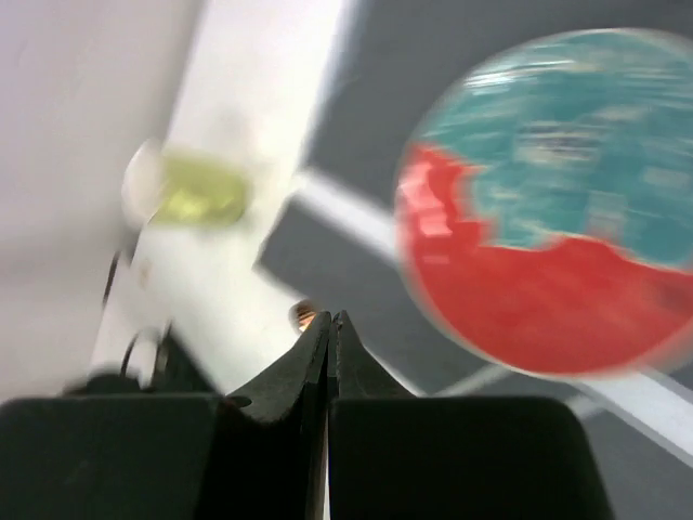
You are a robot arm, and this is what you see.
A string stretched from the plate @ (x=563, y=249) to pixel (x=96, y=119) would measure 0.60 metres.
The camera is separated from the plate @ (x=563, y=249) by 0.26 metres.
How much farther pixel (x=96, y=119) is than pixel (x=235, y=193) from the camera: 0.12 metres.
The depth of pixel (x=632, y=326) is 0.24 metres.
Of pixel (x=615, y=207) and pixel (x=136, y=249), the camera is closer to pixel (x=615, y=207).
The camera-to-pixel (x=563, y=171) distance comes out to 0.26 metres.
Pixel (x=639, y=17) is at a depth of 0.25 metres.
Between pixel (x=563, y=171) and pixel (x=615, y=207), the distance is 0.04 metres.
